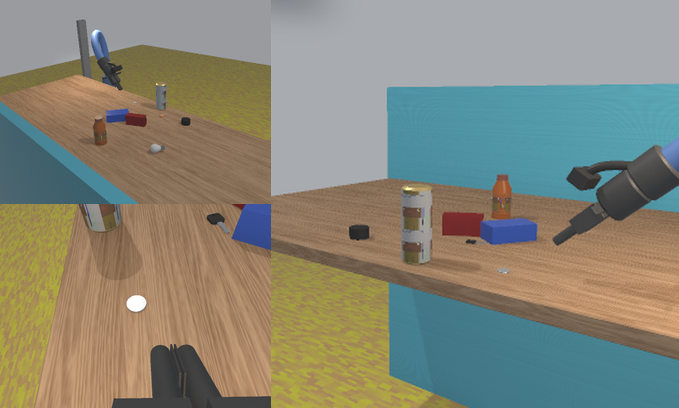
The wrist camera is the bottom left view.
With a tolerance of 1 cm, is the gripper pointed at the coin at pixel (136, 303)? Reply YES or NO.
NO
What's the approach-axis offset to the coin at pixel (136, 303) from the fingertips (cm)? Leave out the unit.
10
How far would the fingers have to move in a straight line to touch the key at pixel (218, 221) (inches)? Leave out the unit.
9
